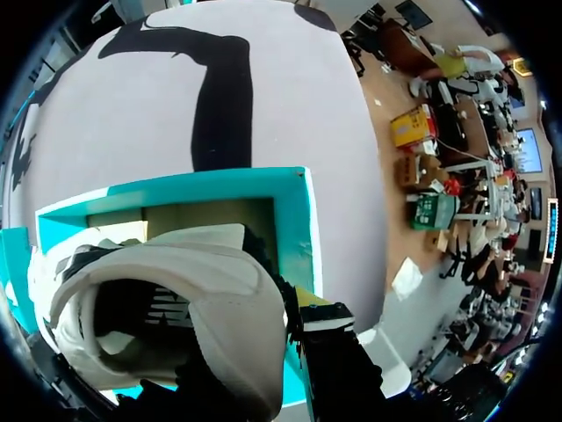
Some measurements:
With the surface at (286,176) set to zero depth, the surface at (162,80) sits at eight centimetres.
